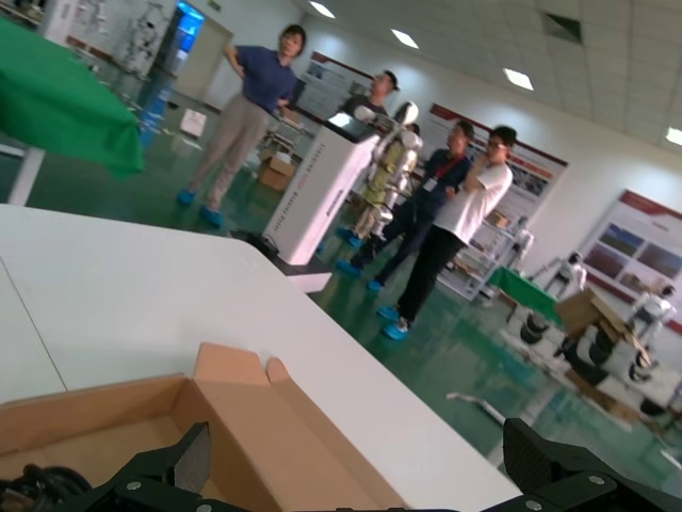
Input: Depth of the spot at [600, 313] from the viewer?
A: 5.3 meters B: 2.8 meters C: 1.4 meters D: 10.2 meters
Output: C
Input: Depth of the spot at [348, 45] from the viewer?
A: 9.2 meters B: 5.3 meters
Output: B
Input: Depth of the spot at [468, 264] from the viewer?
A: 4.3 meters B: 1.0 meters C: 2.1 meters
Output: A
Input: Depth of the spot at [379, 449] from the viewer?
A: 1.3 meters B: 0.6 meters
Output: B
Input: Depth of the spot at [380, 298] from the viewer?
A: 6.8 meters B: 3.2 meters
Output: B
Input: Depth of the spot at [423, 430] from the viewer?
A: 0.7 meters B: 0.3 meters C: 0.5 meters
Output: A
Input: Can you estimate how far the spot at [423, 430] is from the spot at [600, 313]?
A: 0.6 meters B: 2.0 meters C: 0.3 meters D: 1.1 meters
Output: D
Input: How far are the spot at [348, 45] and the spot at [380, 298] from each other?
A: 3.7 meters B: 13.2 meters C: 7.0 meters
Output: A
